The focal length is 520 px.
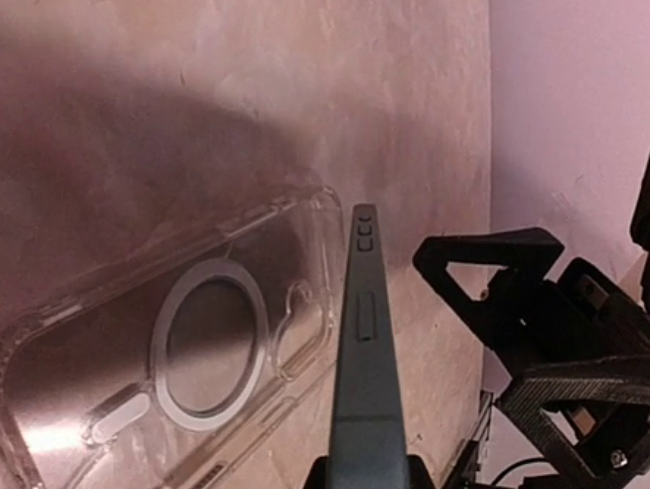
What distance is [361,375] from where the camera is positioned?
0.082m

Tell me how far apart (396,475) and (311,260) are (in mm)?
153

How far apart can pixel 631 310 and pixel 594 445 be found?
0.228 ft

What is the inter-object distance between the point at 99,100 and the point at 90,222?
3.0 centimetres

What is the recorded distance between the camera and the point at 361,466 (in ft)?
0.217

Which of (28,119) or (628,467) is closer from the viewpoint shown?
(28,119)

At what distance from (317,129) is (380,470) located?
16.6 cm

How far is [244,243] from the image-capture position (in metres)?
0.174

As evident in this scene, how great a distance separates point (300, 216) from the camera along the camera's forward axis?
0.205 m

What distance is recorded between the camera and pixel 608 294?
22.4 cm

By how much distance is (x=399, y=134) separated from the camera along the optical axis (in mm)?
297

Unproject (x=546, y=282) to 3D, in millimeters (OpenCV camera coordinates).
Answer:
(113, 20, 249)

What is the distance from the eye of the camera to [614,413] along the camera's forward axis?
162 millimetres

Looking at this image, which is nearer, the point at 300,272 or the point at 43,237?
the point at 43,237

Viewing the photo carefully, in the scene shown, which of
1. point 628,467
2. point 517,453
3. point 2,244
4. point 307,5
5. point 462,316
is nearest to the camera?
point 2,244

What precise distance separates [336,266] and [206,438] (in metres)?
0.103

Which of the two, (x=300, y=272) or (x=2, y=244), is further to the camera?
(x=300, y=272)

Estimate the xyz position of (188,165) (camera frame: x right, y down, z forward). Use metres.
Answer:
(-0.040, -0.023, 0.147)

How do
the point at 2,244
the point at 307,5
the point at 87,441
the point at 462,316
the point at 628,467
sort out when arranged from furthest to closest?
the point at 462,316 > the point at 307,5 > the point at 628,467 > the point at 87,441 > the point at 2,244

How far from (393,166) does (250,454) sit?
17.7 centimetres

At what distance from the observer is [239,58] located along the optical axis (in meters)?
0.163

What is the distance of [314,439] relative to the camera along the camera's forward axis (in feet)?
0.746

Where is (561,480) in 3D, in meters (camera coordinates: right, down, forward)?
(0.223, 0.232, 0.430)
